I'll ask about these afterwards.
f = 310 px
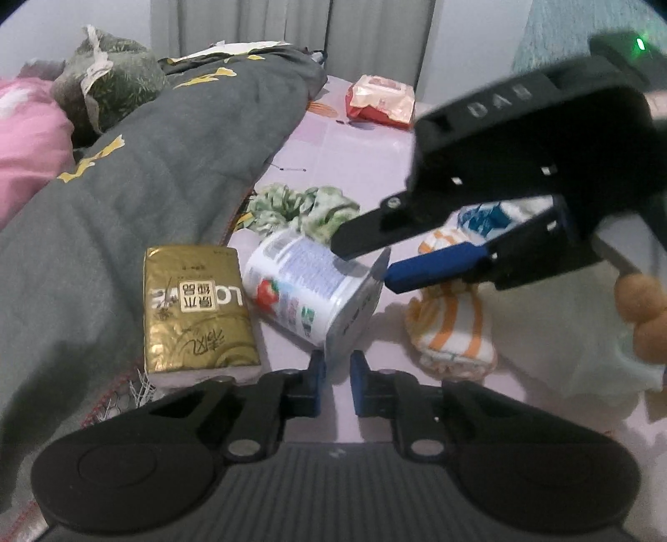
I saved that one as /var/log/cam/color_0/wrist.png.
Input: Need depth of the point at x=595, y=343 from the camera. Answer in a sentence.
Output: Its depth is about 0.141 m.
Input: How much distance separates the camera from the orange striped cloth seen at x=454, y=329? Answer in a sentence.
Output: That's 0.157 m.
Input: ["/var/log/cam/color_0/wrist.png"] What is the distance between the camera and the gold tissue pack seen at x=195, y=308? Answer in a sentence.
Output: Its depth is about 0.136 m.
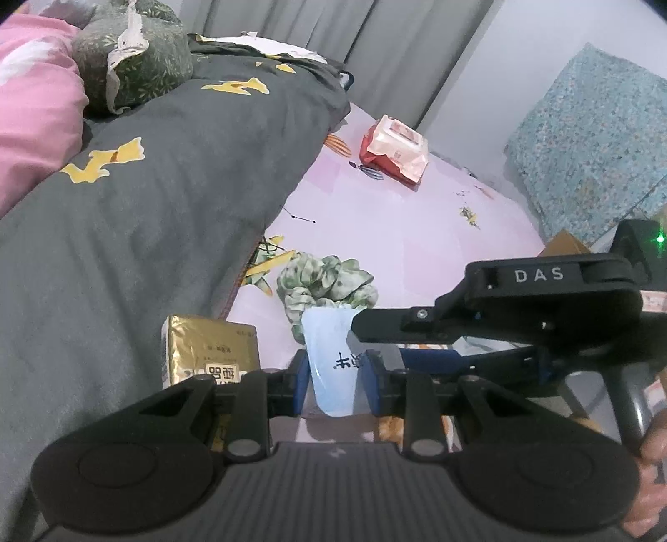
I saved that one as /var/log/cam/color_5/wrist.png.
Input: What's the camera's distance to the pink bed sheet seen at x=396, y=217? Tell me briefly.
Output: 0.403 m or so.
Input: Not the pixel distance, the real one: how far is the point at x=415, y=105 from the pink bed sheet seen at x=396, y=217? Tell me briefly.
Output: Approximately 2.092 m.
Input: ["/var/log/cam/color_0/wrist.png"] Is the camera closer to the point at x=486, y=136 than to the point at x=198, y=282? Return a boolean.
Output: true
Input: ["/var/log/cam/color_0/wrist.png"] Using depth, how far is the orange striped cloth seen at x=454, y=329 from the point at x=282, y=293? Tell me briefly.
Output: Somewhere around 0.091 m.
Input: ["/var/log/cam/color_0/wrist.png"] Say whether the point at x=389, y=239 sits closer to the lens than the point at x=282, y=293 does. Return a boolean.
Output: true
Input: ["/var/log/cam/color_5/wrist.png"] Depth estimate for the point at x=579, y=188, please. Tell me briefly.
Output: 1.137 m, roughly.
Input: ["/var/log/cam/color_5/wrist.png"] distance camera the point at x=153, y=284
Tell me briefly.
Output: Maybe 0.159 m.
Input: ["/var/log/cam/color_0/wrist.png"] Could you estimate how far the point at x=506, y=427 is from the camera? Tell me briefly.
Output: 0.061 m from the camera.
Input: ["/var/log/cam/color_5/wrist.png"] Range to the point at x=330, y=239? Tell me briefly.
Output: 0.312 m, roughly.
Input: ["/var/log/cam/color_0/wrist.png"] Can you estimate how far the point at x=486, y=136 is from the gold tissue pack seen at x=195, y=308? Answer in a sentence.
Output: I get 0.138 m.
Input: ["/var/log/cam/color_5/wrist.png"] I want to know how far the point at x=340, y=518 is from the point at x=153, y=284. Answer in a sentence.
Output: That's roughly 0.165 m.
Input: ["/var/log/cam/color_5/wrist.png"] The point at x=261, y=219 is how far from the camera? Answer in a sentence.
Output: It's 0.257 m away.
